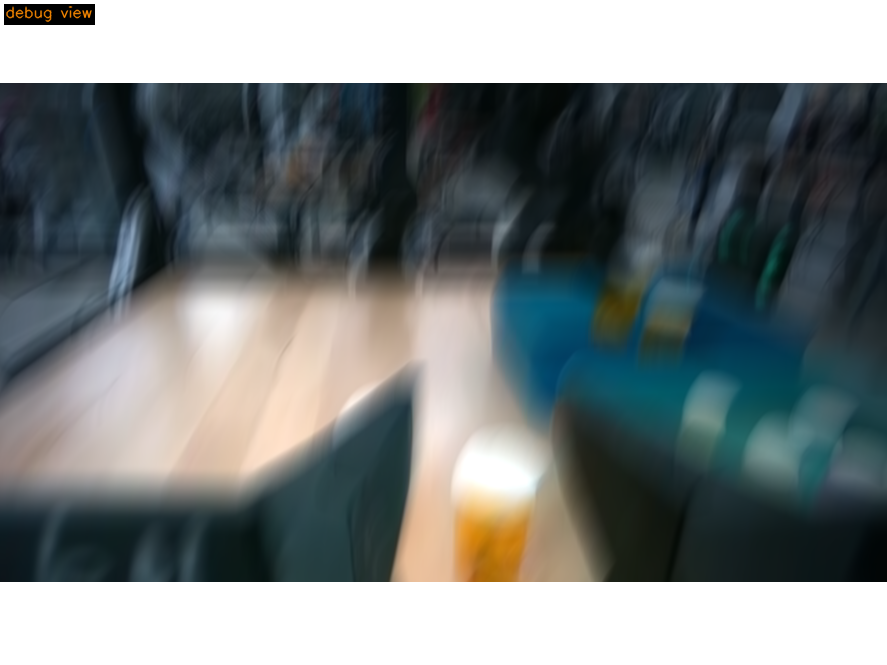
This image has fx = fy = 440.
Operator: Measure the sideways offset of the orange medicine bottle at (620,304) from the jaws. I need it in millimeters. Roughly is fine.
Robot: Approximately 157 millimeters right.
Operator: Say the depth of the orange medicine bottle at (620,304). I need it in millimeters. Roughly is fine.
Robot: I'd say 423 millimeters.
